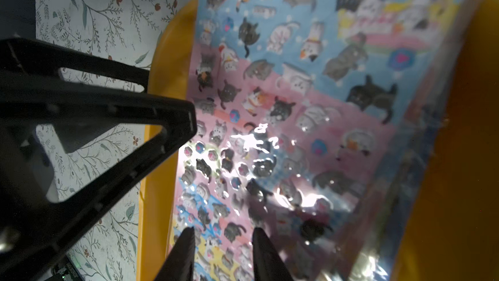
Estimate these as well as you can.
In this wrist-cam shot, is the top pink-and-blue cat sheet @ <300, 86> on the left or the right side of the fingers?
right

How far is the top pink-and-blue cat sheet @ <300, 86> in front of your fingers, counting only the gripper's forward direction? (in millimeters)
12 mm.

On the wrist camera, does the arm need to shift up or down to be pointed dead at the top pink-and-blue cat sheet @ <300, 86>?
Looks like up.

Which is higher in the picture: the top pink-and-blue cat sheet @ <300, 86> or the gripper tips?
In the picture, the top pink-and-blue cat sheet @ <300, 86> appears higher than the gripper tips.

